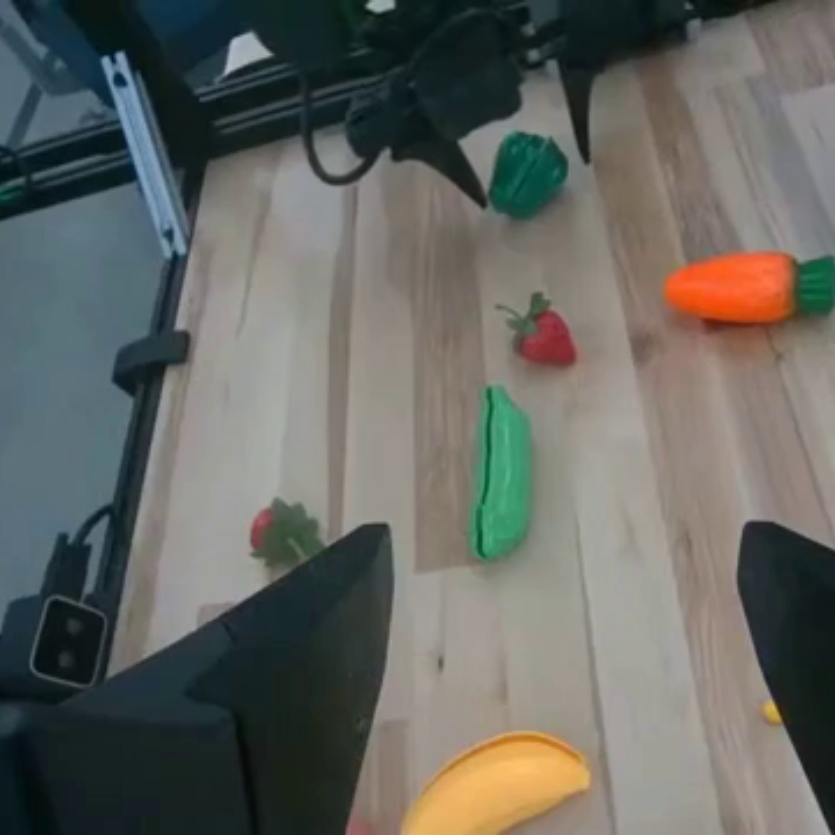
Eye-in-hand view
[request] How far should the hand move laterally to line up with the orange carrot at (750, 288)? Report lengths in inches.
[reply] 4.9 in to the right
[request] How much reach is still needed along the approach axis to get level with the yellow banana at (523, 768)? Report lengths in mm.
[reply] 150 mm
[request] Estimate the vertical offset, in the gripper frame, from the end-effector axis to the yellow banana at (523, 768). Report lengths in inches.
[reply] 7.6 in down
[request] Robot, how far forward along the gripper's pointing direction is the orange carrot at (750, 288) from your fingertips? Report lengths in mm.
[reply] 309 mm
